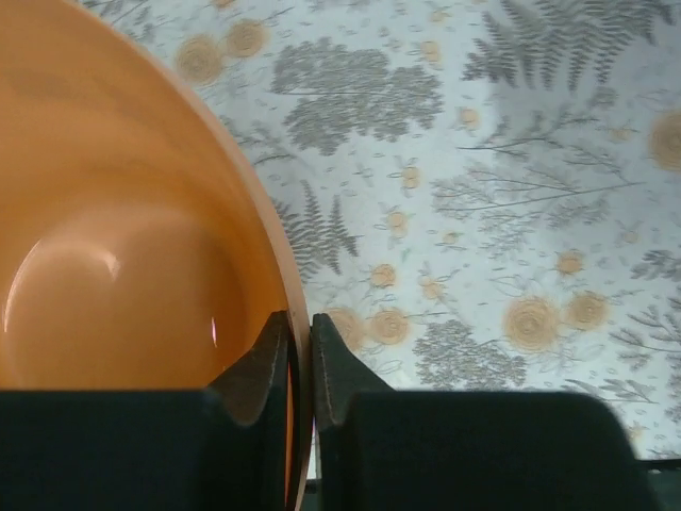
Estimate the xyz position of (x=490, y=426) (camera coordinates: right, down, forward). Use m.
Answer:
(0.011, 0.012, 0.033)

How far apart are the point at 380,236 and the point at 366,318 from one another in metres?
0.063

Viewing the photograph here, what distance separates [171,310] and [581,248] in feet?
0.973

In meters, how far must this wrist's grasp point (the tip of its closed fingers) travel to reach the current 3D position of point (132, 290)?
0.102

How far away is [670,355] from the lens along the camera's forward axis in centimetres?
35.0

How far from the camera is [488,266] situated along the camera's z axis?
35.1cm

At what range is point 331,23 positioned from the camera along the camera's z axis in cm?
35.1

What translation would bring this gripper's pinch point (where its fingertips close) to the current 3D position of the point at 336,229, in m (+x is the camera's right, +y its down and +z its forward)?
(0.008, -0.040, 0.203)

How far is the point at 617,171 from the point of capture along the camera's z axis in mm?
350

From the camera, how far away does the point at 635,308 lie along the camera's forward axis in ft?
1.150

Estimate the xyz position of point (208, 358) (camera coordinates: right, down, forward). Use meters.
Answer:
(-0.059, 0.046, 0.200)

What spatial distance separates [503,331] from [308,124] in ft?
0.710

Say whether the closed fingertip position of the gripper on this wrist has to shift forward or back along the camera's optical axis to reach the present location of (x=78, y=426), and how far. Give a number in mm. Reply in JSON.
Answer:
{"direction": "back", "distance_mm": 117}

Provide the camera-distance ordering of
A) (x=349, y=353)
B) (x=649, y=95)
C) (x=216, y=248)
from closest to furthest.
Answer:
(x=349, y=353) → (x=216, y=248) → (x=649, y=95)

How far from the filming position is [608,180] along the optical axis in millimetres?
350

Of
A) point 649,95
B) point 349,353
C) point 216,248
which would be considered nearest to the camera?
point 349,353

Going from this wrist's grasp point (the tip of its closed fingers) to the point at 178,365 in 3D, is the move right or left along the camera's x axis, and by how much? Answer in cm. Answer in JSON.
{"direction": "left", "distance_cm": 6.1}

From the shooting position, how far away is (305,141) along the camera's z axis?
0.351 meters

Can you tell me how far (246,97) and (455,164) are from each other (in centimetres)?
16.9

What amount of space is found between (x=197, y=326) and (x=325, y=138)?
19.9 centimetres

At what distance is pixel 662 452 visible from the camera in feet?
1.151

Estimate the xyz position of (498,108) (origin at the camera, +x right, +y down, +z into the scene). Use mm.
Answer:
(118, -110, 351)

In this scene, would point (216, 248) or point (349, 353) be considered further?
point (216, 248)

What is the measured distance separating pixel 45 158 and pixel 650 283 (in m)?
0.398

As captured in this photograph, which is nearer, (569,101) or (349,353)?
(349,353)

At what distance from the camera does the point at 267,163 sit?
35.2 cm
